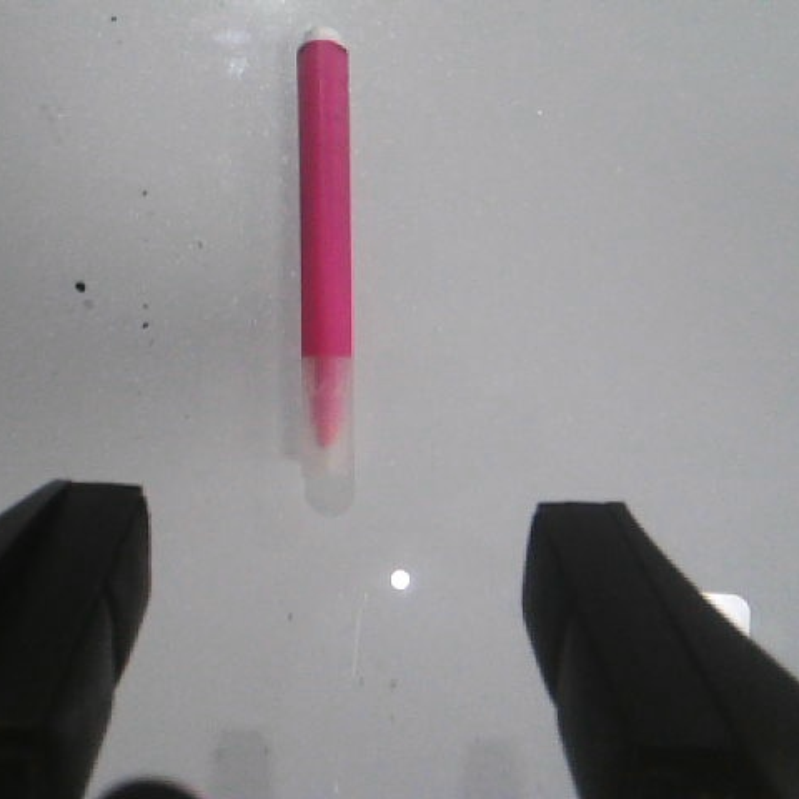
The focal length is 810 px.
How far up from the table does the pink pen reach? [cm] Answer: 1.6
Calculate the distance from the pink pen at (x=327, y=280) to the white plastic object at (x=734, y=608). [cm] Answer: 16.0
